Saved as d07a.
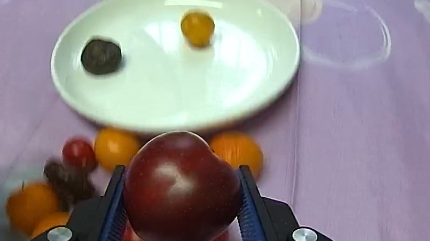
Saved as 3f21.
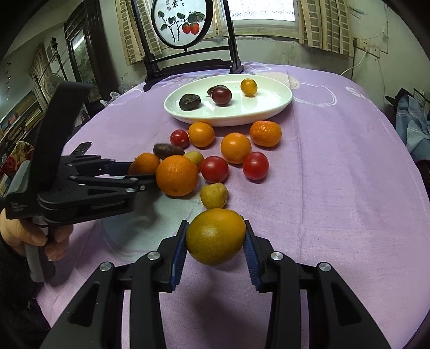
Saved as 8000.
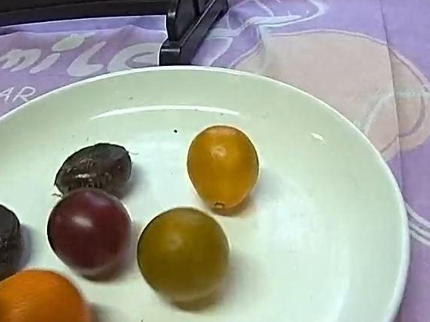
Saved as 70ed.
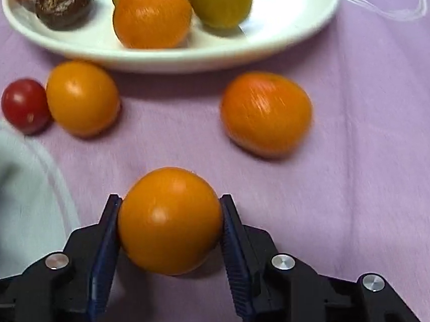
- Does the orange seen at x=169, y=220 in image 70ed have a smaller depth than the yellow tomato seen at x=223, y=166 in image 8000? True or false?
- true
